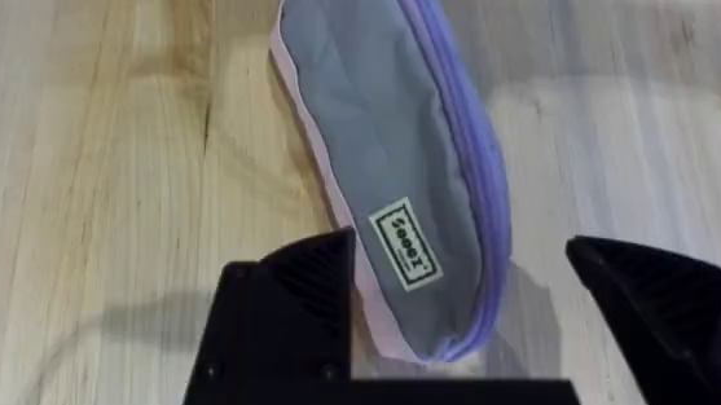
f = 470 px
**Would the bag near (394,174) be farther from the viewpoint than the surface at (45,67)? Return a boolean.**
False

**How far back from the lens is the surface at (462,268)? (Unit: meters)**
Approximately 0.19 m.

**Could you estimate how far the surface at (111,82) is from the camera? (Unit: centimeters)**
About 28 cm from the camera.

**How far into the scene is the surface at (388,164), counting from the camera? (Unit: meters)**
Its depth is about 0.20 m.

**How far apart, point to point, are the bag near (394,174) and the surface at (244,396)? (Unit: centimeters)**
Close to 12 cm.

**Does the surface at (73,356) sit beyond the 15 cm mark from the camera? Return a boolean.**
True

